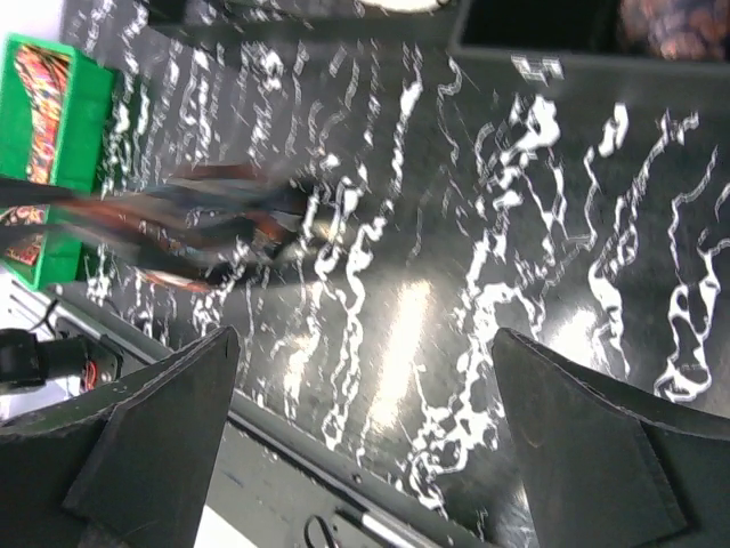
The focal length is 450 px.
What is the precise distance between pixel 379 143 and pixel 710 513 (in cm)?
40.8

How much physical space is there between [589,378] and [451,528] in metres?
0.360

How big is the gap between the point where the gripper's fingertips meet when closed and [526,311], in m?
0.247

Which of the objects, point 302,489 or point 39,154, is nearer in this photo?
point 302,489

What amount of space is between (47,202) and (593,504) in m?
0.335

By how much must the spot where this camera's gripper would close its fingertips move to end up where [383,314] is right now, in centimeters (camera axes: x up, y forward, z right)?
(-1.5, 28.1, 1.5)

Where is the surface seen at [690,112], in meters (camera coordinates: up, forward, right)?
(0.114, 0.301, 0.219)

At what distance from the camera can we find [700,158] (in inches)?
11.78

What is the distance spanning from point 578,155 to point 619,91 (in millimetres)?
52

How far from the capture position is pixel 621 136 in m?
0.324

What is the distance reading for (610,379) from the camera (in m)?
0.098

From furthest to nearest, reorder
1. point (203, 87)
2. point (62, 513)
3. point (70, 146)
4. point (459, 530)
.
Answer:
point (70, 146)
point (203, 87)
point (459, 530)
point (62, 513)

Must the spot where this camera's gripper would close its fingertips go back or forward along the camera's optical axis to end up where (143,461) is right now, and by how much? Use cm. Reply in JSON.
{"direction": "back", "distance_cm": 6.2}

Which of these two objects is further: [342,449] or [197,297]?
[197,297]

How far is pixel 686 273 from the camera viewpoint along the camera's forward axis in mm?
304

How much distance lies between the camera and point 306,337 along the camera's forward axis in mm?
481

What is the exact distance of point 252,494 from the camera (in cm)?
52.1

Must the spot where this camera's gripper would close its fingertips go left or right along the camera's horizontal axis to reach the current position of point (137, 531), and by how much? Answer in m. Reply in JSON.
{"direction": "left", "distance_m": 0.043}

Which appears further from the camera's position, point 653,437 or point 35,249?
point 35,249

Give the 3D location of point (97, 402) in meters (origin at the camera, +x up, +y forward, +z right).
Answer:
(-0.024, 0.085, -0.052)

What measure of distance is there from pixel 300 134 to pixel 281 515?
0.422m

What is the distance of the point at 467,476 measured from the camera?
38.7cm

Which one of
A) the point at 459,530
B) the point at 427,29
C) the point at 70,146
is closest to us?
the point at 427,29

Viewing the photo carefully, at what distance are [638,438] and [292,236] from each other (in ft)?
1.458

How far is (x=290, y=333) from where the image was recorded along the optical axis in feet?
1.616

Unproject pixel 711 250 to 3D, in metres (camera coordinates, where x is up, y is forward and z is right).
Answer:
(0.019, 0.297, 0.229)

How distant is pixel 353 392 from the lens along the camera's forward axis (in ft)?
1.475
